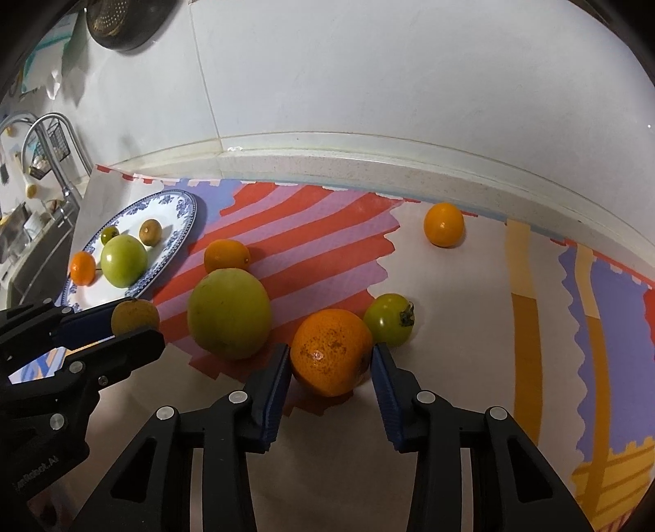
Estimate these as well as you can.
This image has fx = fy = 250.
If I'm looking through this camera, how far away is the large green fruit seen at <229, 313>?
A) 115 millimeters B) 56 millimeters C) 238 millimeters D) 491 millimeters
A
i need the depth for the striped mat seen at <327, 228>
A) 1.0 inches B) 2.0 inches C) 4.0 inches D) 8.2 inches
D
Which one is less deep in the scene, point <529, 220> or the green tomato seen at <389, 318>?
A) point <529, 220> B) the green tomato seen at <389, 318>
B
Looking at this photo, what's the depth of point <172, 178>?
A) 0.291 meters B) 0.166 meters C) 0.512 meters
A
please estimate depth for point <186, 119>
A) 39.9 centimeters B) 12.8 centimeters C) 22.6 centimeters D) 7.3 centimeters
C
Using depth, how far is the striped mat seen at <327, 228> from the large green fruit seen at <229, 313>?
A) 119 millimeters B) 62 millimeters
A
